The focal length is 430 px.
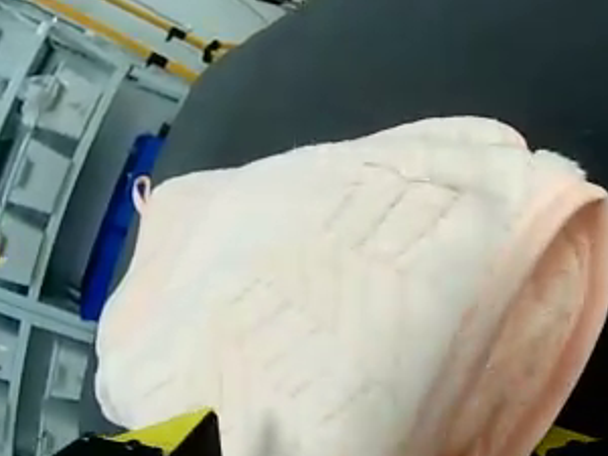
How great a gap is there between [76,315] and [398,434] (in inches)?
84.96

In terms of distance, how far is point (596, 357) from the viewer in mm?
80

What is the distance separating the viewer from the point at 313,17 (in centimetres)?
34.1

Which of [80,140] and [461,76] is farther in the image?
[80,140]

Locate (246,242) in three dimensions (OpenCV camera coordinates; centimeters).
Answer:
(-2.4, 0.6, 17.3)

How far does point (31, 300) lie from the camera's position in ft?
5.67

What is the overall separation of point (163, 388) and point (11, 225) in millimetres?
1964

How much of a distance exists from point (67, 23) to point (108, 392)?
1.90m

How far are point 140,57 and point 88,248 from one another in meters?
1.16

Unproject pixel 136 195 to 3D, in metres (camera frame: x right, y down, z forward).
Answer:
(-0.153, -0.032, 0.369)

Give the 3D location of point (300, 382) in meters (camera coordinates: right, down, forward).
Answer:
(-0.001, 0.041, 0.108)

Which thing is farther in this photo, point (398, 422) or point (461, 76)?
point (461, 76)

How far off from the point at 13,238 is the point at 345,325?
206.4 centimetres

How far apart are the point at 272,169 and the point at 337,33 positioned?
0.14 m

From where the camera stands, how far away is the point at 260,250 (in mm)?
157

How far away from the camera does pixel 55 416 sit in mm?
1996

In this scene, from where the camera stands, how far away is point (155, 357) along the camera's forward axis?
0.624 feet

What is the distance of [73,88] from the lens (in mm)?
1674

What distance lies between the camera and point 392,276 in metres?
0.10

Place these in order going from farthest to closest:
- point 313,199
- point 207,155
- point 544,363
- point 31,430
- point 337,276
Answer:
point 31,430 > point 207,155 > point 313,199 > point 337,276 > point 544,363

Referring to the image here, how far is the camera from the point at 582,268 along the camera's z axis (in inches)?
2.71

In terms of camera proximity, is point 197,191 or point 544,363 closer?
point 544,363

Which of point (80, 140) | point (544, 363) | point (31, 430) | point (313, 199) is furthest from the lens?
point (31, 430)
